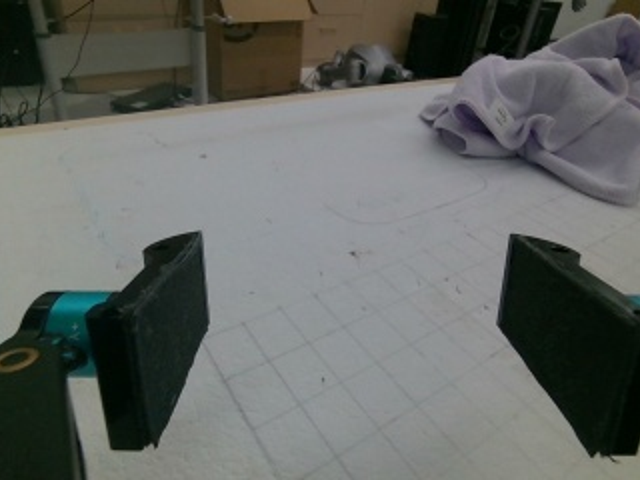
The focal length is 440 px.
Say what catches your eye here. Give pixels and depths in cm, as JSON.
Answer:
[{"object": "cloth", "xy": [577, 105], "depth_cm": 35.9}]

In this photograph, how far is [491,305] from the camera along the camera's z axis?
0.223 m

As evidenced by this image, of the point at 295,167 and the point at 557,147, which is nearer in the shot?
the point at 295,167

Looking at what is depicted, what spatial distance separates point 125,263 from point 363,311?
123 mm

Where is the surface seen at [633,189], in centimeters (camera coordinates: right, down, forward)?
(23.9, -3.9, 33.3)

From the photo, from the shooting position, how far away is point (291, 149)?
35.8 cm

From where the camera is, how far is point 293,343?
0.188 meters

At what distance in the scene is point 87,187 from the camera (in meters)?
0.279

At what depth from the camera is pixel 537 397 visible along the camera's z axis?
0.178 metres

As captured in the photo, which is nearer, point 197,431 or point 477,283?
point 197,431

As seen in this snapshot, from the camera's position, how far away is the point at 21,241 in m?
0.227

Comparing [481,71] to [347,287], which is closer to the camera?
[347,287]

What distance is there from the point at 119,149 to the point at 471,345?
0.285 m

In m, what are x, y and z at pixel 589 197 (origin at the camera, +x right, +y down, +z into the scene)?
(0.209, -0.033, 0.339)

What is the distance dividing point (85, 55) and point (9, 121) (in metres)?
0.456

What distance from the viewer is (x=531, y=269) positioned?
0.092m

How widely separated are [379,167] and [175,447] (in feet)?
0.839

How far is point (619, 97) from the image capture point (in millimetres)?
359
